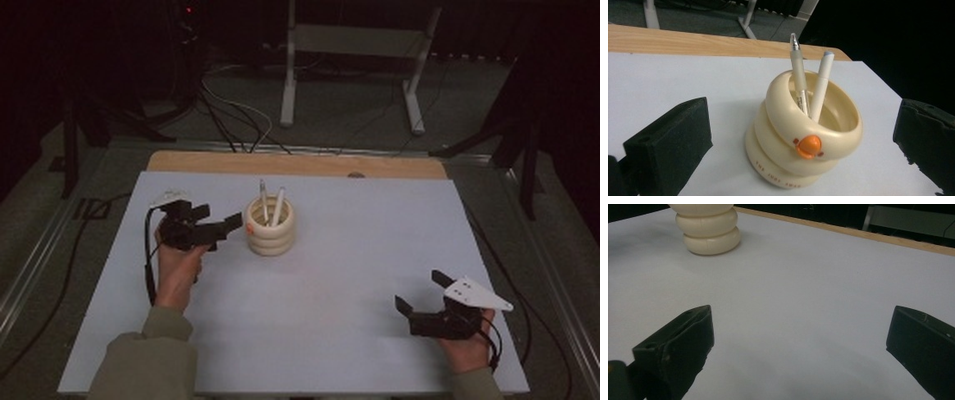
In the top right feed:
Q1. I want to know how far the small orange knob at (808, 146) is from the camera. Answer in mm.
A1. The small orange knob at (808, 146) sits about 145 millimeters away.

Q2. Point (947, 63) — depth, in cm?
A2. That's 73.8 centimeters.

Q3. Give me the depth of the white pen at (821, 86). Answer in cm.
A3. Depth: 19.2 centimeters.

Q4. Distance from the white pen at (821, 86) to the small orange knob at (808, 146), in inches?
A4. 2.8 inches or so.

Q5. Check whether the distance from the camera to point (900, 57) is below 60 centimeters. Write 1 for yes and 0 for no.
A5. 0

